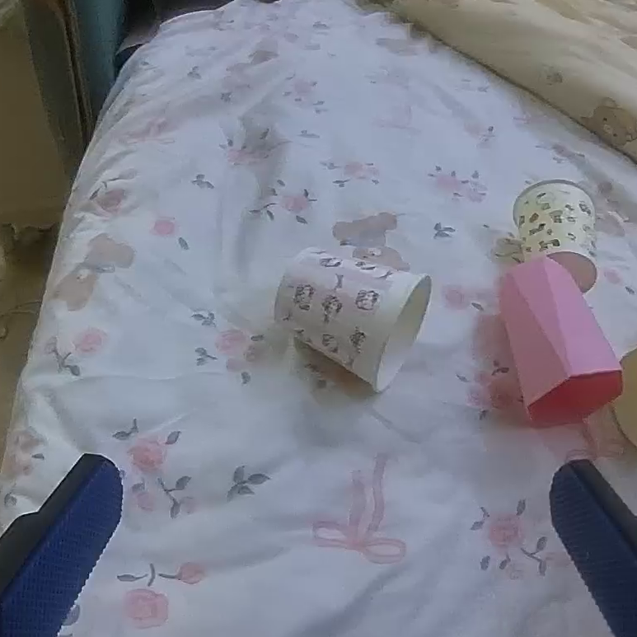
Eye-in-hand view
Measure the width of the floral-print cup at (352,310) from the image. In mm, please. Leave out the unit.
57
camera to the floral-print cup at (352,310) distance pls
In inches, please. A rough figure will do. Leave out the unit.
10
